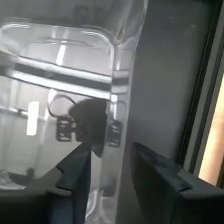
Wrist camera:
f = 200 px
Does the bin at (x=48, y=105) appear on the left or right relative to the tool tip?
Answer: Left
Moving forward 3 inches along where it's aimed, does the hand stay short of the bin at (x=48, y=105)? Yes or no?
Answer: Yes
